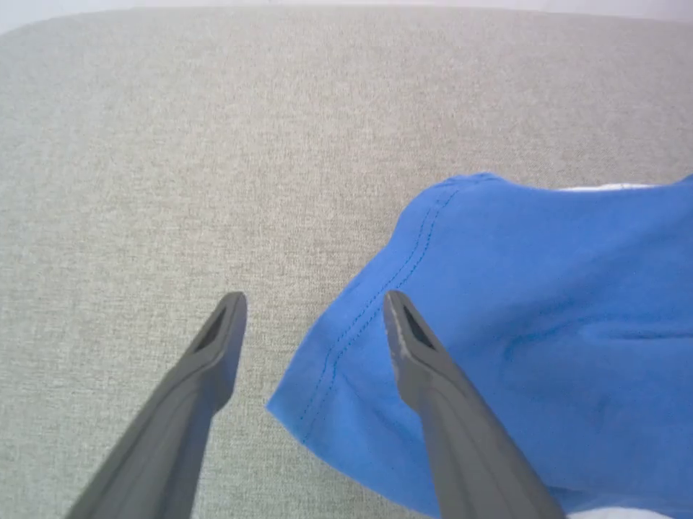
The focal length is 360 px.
Weighing the point at (307,458) against the point at (294,194) for camera distance, the nearer is the point at (307,458).
The z-distance from the camera to the point at (43,486) is 5.7 inches.
Comparing the point at (544,84) with the point at (377,464), the nearer to the camera is the point at (377,464).
Comparing the point at (507,98) and the point at (296,422), the smaller distance from the camera belongs to the point at (296,422).
